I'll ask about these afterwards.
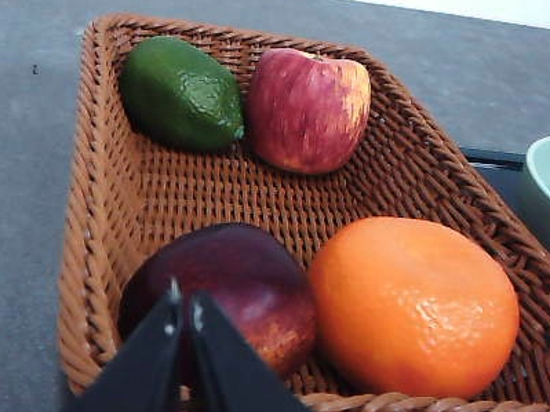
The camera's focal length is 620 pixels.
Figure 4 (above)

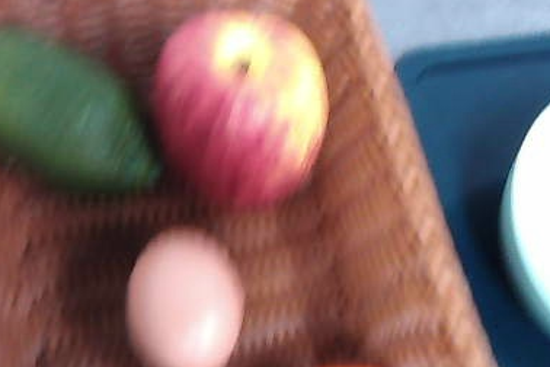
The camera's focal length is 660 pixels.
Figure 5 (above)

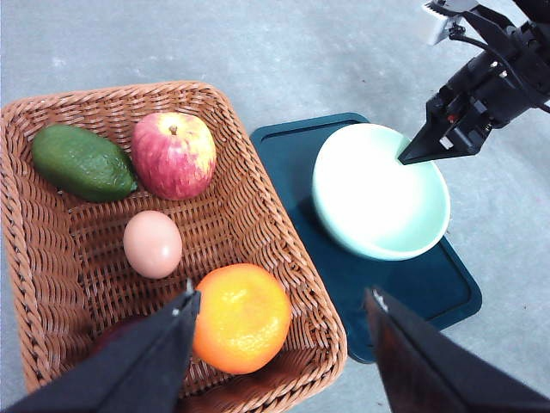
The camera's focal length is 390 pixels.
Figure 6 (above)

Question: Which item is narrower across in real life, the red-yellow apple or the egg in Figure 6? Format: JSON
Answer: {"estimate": "egg"}

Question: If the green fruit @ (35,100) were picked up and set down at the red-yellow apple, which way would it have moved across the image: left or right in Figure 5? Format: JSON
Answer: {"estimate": "right"}

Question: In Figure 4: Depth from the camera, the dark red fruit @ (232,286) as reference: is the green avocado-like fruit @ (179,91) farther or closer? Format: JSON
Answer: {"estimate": "farther"}

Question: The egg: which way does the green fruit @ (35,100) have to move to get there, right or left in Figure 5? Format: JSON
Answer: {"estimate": "right"}

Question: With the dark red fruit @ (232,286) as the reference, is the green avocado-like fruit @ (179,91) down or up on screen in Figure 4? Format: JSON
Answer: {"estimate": "up"}

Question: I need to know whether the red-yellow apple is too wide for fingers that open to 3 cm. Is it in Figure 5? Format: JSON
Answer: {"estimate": true}

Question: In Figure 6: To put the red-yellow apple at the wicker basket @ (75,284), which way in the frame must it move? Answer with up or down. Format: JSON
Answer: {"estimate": "down"}

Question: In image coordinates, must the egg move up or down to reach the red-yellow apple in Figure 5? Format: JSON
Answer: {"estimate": "up"}

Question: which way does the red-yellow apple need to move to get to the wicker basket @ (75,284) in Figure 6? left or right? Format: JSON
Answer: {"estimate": "left"}

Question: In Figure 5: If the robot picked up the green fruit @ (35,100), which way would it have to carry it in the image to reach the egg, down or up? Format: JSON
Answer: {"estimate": "down"}

